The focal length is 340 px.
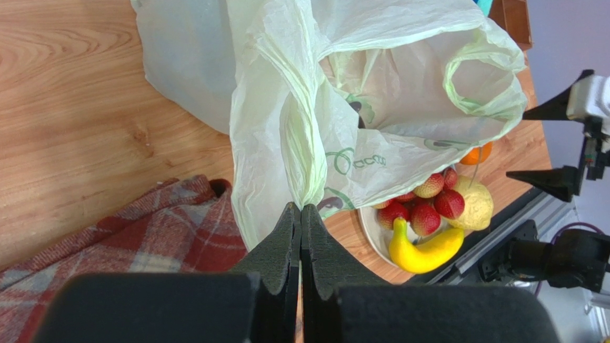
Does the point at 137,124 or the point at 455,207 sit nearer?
the point at 137,124

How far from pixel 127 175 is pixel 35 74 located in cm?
10.8

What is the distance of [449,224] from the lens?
1.644 ft

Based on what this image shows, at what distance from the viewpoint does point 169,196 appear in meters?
0.288

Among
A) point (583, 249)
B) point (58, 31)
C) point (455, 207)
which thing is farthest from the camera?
point (583, 249)

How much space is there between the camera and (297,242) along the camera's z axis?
0.342ft

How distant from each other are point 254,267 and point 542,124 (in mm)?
887

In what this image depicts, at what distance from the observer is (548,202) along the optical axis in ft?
2.397

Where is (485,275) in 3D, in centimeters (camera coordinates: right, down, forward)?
(30.8, 17.8, 58.1)

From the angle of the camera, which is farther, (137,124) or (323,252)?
(137,124)

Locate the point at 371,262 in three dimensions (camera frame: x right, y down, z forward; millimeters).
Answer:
(89, 122, 458)

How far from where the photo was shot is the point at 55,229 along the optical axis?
0.279m

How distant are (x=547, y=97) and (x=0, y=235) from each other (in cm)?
95.5

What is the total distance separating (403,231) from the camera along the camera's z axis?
42.3 cm

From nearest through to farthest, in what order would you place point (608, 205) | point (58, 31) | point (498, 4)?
point (58, 31) < point (498, 4) < point (608, 205)

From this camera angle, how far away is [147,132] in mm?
321

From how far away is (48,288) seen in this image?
24.4 cm

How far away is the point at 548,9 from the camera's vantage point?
0.715 meters

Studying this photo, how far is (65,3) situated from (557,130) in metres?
0.902

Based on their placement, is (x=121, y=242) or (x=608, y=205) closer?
(x=121, y=242)

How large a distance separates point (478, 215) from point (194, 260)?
0.379m

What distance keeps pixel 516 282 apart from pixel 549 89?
1.431 feet

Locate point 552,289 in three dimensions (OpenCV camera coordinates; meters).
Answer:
(0.516, 0.246, 0.710)
